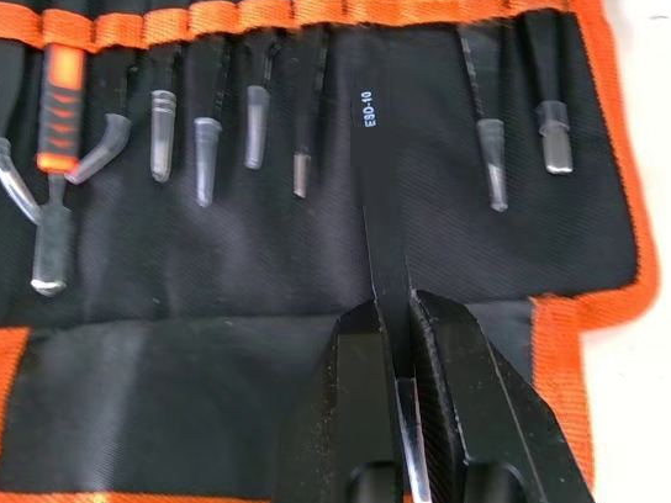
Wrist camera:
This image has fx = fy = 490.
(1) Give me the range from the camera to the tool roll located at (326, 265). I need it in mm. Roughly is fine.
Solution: 127 millimetres
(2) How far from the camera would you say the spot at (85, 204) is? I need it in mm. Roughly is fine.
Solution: 137 millimetres
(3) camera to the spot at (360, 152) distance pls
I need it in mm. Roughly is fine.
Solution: 132 millimetres
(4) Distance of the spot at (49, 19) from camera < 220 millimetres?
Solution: yes
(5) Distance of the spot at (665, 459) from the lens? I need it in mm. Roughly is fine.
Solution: 113 millimetres
